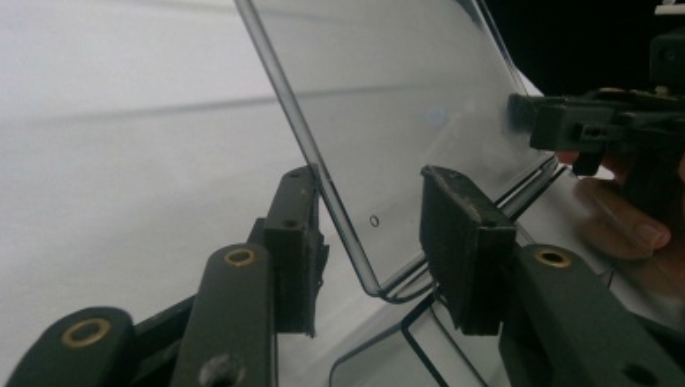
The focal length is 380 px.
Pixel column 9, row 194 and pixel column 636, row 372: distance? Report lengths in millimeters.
136 mm
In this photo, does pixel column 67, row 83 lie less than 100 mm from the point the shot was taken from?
no
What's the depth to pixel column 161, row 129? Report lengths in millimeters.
139 mm
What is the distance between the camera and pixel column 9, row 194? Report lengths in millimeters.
99 mm
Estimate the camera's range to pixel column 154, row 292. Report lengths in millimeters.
104 mm
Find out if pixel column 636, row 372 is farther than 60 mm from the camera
no
